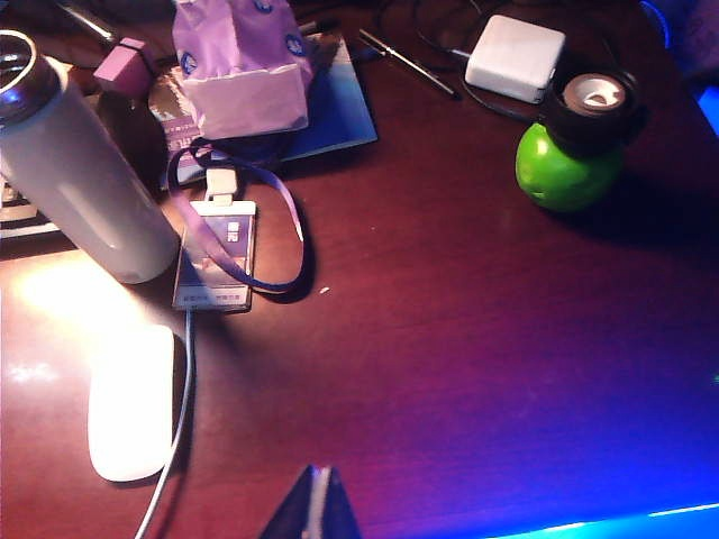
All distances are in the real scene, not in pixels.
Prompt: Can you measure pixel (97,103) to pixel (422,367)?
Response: 37.3 cm

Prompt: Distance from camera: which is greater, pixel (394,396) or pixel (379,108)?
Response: pixel (379,108)

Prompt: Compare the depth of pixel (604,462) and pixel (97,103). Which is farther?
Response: pixel (97,103)

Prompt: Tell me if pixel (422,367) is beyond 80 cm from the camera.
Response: no

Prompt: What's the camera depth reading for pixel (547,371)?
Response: 38.0 cm

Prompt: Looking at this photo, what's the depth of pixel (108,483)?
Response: 35.7 cm

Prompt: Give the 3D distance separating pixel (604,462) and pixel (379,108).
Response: 36.7 cm

